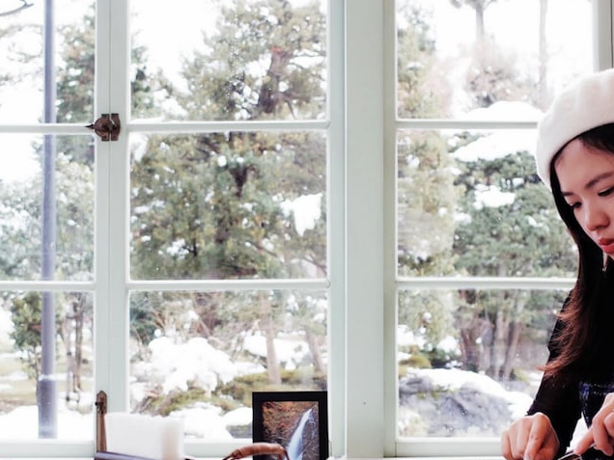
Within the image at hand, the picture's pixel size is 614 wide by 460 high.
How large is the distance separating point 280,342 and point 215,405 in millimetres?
246

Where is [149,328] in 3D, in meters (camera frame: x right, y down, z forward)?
(-0.43, 0.27, 2.57)

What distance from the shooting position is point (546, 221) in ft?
8.59

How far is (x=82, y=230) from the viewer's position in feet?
8.53

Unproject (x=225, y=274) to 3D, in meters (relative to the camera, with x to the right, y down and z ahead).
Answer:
(-0.22, 0.12, 2.59)

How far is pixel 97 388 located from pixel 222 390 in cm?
34

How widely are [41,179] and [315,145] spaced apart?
76 centimetres

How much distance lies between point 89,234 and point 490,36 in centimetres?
123

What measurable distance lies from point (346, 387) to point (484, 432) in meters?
0.40

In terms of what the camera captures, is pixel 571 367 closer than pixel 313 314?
Yes

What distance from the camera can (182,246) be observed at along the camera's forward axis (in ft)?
8.51

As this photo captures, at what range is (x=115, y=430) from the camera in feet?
3.68

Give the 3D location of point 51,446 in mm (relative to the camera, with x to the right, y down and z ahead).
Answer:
(-694, 589, 2506)

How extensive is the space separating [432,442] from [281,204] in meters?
0.77

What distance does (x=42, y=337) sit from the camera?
2.56m

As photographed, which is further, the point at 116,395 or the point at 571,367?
the point at 116,395

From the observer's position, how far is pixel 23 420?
100.0 inches

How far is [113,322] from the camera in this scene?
8.36 ft

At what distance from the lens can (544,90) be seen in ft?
8.67

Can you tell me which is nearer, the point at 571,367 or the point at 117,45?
the point at 571,367

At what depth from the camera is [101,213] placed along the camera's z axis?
258cm
